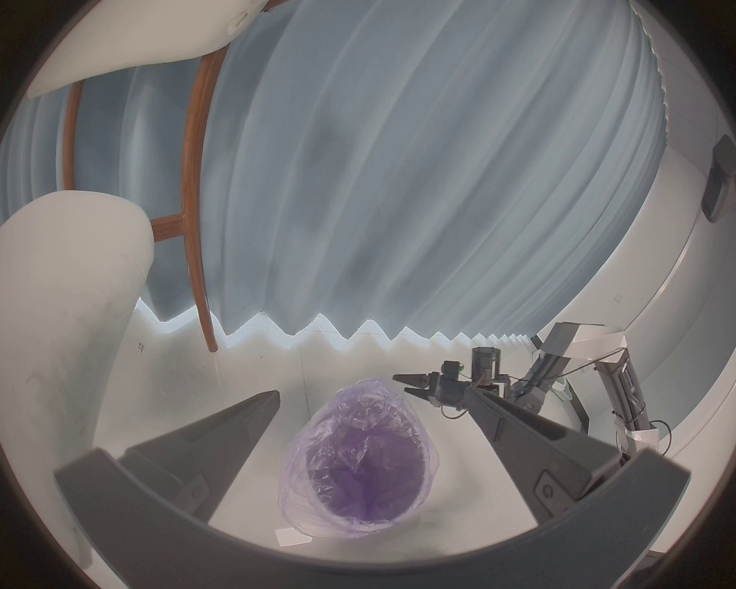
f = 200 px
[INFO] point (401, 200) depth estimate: 448 mm.
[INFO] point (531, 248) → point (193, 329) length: 1216 mm.
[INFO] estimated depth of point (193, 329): 461 mm.
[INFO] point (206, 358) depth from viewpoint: 434 mm.
